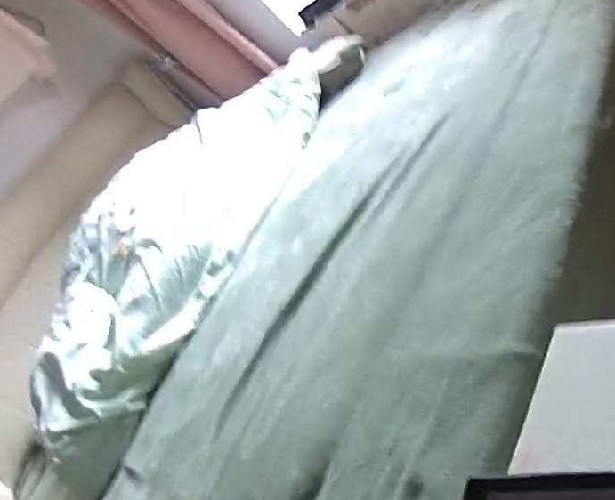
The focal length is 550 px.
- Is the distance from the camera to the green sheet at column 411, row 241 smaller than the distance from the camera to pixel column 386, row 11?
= Yep
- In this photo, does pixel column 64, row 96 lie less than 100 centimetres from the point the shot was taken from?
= Nope
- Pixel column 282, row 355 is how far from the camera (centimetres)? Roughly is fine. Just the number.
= 58
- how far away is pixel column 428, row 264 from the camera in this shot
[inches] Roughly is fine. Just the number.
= 19
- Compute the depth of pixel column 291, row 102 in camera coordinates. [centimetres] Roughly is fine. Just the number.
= 152
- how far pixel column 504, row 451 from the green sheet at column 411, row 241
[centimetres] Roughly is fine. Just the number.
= 29
